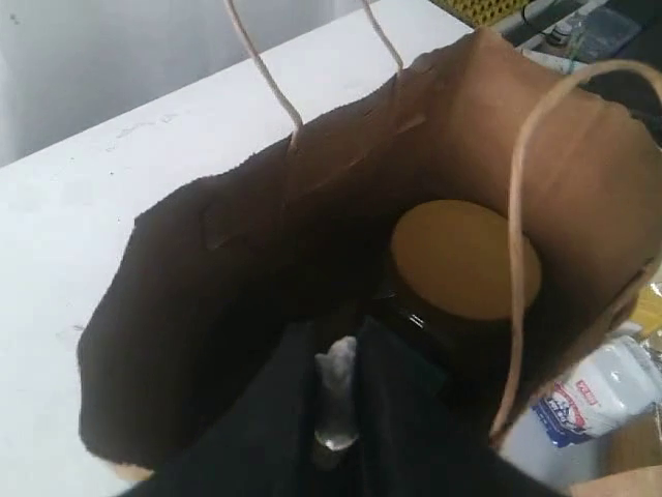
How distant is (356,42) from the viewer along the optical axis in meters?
0.71

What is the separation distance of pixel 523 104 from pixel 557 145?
29 mm

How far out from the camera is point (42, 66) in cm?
56.3

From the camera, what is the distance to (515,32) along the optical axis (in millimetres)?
1883

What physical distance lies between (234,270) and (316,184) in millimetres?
66

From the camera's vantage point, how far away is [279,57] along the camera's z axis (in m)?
0.67

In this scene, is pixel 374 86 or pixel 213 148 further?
pixel 374 86

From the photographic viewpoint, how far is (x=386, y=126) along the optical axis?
0.29 m

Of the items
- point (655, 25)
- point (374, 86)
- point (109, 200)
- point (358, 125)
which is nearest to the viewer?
point (358, 125)

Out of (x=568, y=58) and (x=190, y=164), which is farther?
(x=568, y=58)

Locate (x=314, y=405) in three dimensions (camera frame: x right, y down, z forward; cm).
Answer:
(-0.3, 3.8, 10.8)

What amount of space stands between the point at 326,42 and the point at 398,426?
685mm

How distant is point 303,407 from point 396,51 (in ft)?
2.19

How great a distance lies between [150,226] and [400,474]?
146mm

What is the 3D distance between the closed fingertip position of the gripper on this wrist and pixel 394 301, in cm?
19.7

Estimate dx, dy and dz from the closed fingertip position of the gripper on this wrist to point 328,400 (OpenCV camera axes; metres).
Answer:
(-0.002, 0.005, -0.011)

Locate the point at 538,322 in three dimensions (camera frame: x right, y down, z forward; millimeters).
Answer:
(126, 59, 311)

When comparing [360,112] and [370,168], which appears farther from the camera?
[370,168]

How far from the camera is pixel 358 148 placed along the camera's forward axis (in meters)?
0.28

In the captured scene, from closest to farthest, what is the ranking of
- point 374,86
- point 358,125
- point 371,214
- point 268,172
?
point 268,172 → point 358,125 → point 371,214 → point 374,86

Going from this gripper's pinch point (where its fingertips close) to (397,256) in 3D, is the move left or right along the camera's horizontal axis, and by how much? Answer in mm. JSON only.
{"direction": "right", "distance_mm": 39}

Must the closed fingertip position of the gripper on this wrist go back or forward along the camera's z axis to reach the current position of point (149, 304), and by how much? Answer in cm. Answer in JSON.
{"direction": "forward", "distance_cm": 7.8}

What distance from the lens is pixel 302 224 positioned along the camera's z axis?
30.5 cm

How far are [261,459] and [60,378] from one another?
0.41m

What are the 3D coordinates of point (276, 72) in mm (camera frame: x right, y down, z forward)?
(-68, -196, 654)

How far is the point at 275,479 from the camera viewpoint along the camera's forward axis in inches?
2.44

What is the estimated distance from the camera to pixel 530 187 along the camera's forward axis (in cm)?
31.0
